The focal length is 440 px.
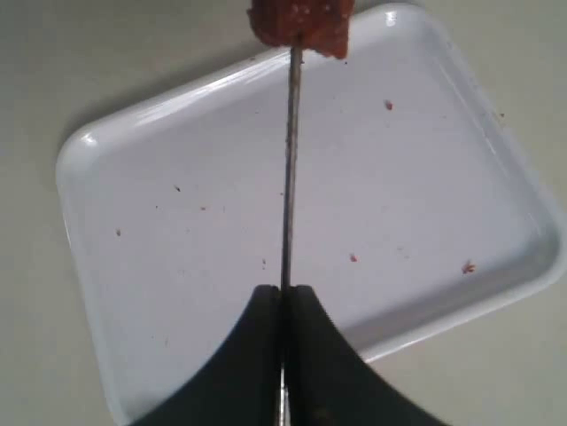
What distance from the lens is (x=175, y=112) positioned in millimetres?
287

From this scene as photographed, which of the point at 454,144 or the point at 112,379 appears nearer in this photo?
the point at 112,379

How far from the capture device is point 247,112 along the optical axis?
282 mm

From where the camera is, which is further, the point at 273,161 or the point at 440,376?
the point at 273,161

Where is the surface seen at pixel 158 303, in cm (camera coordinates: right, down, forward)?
(-7.1, 6.2, 25.1)

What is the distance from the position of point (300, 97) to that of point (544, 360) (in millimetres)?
197

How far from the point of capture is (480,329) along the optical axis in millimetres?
226

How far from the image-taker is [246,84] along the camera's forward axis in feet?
0.940

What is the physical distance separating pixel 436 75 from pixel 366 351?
0.557 feet

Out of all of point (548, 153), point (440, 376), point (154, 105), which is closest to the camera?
point (440, 376)

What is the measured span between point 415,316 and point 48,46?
309mm

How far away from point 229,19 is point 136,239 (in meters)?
0.163

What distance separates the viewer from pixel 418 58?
0.278 m

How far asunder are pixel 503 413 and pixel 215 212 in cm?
18.2

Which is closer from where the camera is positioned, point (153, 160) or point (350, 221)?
point (350, 221)

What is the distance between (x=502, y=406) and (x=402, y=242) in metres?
0.091

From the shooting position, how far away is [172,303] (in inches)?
9.84

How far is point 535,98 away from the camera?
0.260m

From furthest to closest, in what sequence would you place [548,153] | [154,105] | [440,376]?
[154,105] → [548,153] → [440,376]

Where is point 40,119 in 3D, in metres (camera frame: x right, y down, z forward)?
(-0.166, -0.052, 0.302)

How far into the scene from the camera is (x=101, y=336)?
0.247 metres

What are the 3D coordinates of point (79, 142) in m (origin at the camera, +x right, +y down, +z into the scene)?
(-0.131, -0.035, 0.284)

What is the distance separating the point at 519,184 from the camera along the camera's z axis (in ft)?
0.801
